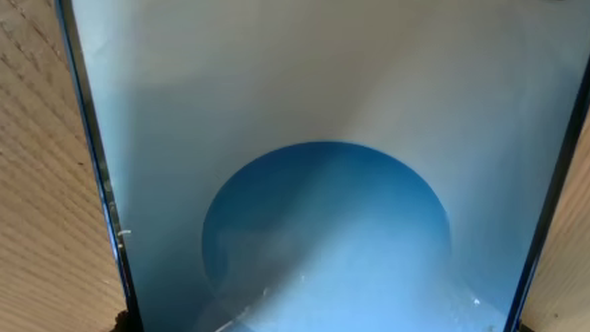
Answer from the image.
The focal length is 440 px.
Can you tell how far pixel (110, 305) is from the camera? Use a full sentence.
The estimated depth of pixel (110, 305) from the camera is 0.18 meters.
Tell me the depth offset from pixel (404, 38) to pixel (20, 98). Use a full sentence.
Pixel (20, 98) is farther from the camera than pixel (404, 38) by 0.03 meters.
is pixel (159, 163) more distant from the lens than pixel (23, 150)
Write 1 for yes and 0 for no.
0
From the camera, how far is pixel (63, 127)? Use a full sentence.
The camera's distance to pixel (63, 127) comes out to 0.10 meters.
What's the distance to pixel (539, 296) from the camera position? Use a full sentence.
Along the camera's viewing axis, pixel (539, 296) is 0.31 meters out.
